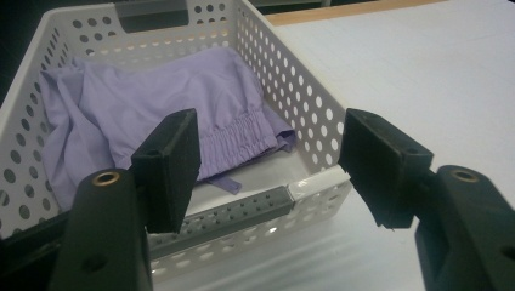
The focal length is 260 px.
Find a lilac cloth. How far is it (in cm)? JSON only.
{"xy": [108, 104], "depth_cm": 21.3}
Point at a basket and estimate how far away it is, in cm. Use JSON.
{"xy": [79, 32], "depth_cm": 28.9}
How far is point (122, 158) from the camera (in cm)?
19.5
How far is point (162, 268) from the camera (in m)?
0.156
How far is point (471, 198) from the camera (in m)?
0.063
